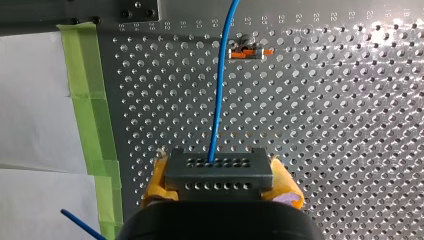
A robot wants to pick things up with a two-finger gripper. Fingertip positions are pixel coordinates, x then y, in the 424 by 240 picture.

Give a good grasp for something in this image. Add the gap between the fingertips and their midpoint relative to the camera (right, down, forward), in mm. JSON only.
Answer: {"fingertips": [[248, 69], [250, 30]], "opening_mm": 31, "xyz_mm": [30, -65, 250]}

